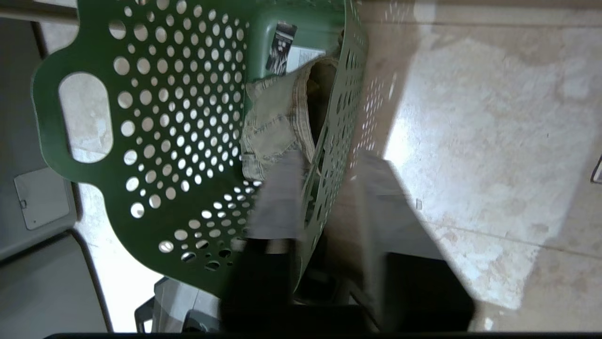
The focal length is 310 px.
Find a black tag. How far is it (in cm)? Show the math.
Position in the image: (285, 29)
Opposite edges: (274, 73), (288, 24)
Size in pixels = sqrt((288 - 274)**2 + (73 - 24)**2) = 51 px
Physical size ~ 8.6 cm
Depth = focal length * physical size / size in pixels = 310 * 8.6 / 51 = 52.3 cm
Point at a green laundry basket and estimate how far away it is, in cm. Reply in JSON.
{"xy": [174, 52], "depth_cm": 42.1}
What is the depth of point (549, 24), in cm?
43.8
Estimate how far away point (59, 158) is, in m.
0.326
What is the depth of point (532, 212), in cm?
50.8
